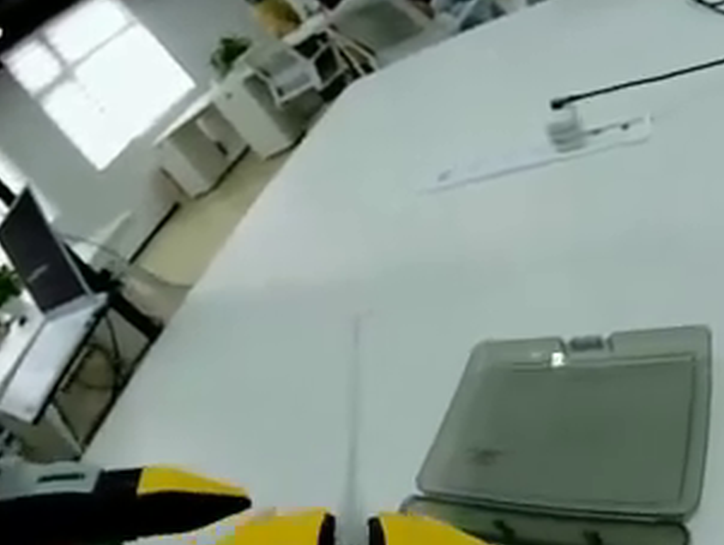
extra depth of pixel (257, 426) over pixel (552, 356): 17.8 cm
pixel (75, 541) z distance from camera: 18.3 cm
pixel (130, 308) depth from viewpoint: 101.1 cm
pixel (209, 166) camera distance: 483.0 cm
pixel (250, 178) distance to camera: 425.5 cm
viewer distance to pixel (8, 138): 406.1 cm
